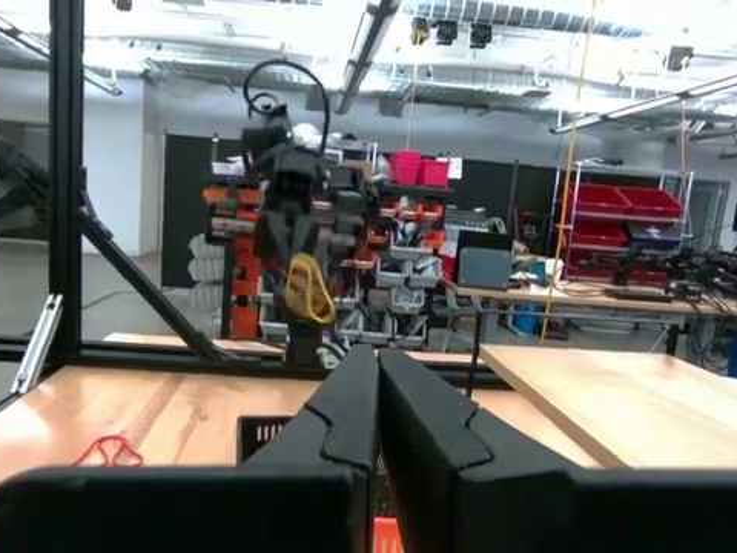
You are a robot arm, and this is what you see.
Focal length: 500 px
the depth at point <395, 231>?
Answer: 235.4 centimeters.
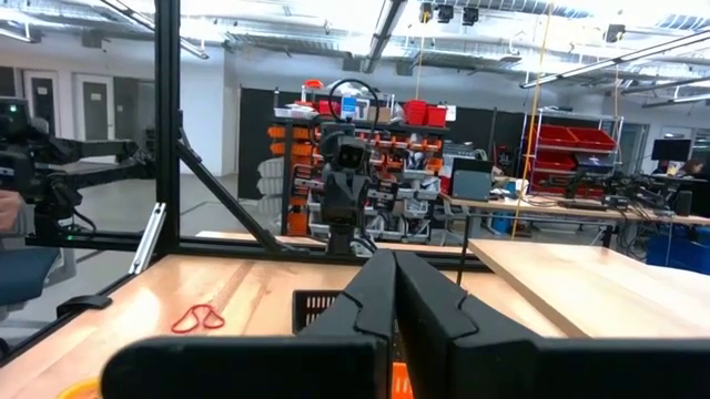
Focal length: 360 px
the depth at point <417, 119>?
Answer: 227.6 centimeters.
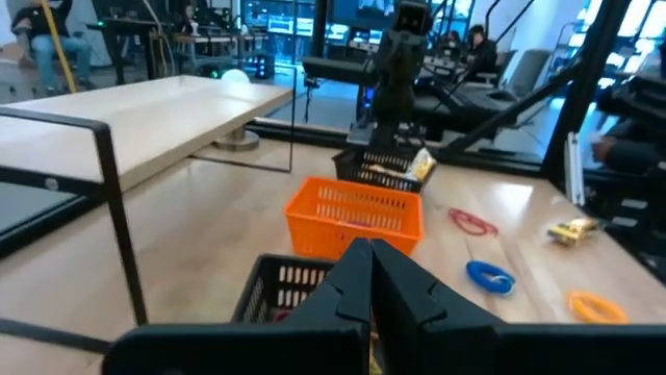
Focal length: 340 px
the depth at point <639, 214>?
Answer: 71.6 centimeters.
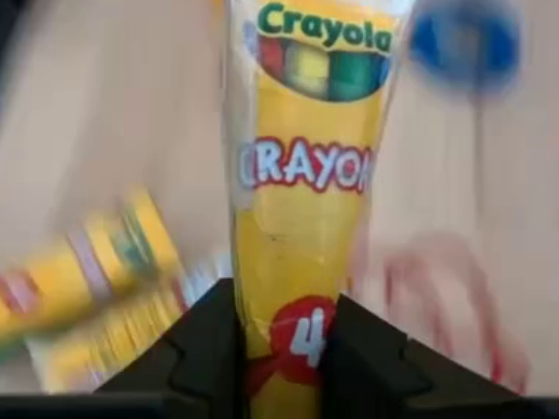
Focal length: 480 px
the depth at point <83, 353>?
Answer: 16.5 centimeters.
